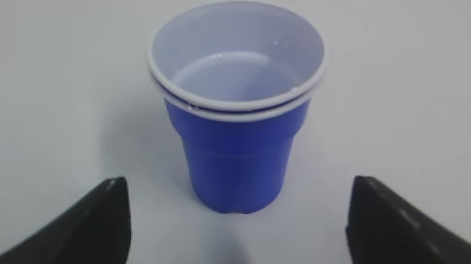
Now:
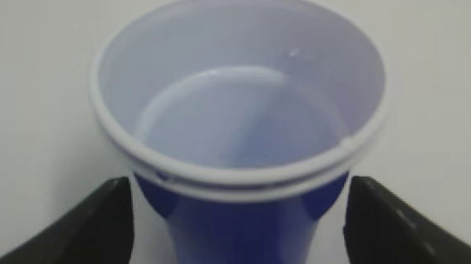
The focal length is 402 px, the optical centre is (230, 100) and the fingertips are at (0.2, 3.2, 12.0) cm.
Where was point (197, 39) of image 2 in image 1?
[210, 33]
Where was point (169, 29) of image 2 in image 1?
[192, 26]
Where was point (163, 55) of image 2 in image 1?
[187, 43]
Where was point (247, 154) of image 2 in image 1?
[241, 99]
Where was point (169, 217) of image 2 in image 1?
[189, 139]
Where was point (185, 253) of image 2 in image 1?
[198, 168]
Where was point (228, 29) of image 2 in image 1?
[232, 27]
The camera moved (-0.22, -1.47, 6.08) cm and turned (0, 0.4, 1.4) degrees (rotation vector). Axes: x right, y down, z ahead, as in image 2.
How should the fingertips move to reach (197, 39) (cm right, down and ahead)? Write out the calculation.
Match in image 1: (210, 33)
Lens distortion: small, but the parallax is too slight for a reliable depth
Estimated depth ≈ 12.8 cm
Right of the camera = (x - centre x) * depth / focal length = (197 - 230) * 12.8 / 402 = -1.1 cm
Down from the camera = (y - centre y) * depth / focal length = (39 - 100) * 12.8 / 402 = -1.9 cm
From the fingertips = (right, down, depth) - fingertips = (-1.1, -1.9, 12.8) - (0.2, 3.2, 12.0) = (-1.3, -5.1, 0.8) cm
Between the fingers? no
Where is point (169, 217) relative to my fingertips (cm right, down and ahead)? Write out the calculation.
Match in image 1: (189, 139)
Lens distortion: small
With the camera's turn undone = (189, 139) rotated by (0, -0.4, -1.4) degrees = (187, 140)
Shift in y = 140 - 217 = -77 px
Pixels from centre = 140 - 100 = 40 px
Depth = (focal length * move down - pixels from centre * move ahead) / shift = (402 * (-1.47) - 40 * 6.08) / (-77) = (-590.94 - 243.2) / (-77) = -834.14 / (-77) = 10.8 cm
Right of the camera = (x - centre x) * depth / focal length = (169 - 230) * 10.8 / 402 = -1.6 cm
Down from the camera = (y - centre y) * depth / focal length = (217 - 100) * 10.8 / 402 = 3.1 cm
From the fingertips = (right, down, depth) - fingertips = (-1.6, 3.1, 10.8) - (0.2, 3.2, 12.0) = (-1.8, -0.1, -1.2) cm
Between the fingers? yes
